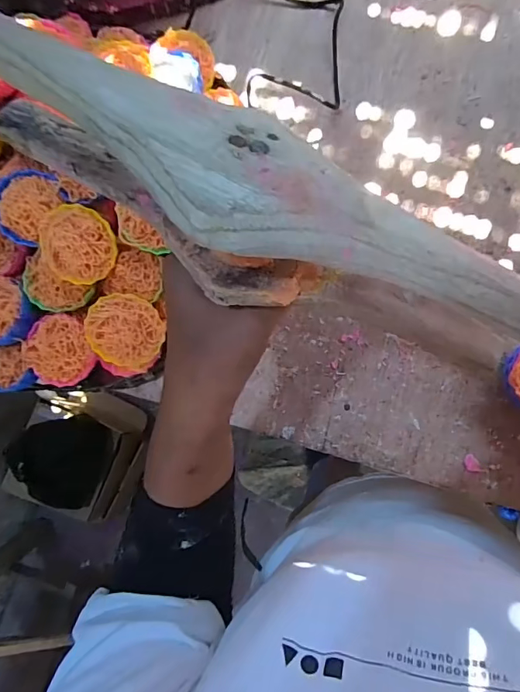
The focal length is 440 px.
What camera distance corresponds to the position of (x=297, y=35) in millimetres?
459

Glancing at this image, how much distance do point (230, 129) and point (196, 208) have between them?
0.122ft

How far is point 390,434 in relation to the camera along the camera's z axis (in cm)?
39.8

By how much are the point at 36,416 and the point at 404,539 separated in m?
1.08

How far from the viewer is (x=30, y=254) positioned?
0.41 meters

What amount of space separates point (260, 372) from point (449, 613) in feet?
0.83

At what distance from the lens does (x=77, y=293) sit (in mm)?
405

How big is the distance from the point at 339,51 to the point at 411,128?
10.4 centimetres

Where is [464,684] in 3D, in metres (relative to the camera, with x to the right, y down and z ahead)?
(0.107, 0.177, 0.206)

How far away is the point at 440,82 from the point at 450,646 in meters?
0.46

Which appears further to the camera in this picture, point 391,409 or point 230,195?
point 391,409

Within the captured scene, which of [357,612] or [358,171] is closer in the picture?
[357,612]

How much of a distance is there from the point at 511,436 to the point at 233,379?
286mm

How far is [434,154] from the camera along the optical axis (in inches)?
16.47

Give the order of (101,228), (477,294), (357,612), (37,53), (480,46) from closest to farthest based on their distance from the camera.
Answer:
(477,294), (37,53), (357,612), (101,228), (480,46)

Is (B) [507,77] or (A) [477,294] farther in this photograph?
(B) [507,77]

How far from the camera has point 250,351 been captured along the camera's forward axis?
238 mm

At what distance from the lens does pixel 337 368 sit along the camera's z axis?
41.5 cm

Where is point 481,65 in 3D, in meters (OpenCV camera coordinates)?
(0.209, -0.259, 0.416)

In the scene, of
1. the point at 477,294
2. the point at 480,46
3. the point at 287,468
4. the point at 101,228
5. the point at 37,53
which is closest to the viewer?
the point at 477,294

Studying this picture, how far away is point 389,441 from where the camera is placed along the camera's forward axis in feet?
1.30

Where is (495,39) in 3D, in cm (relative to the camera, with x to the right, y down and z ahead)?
(22.2, -28.2, 41.6)

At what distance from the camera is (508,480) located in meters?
0.38
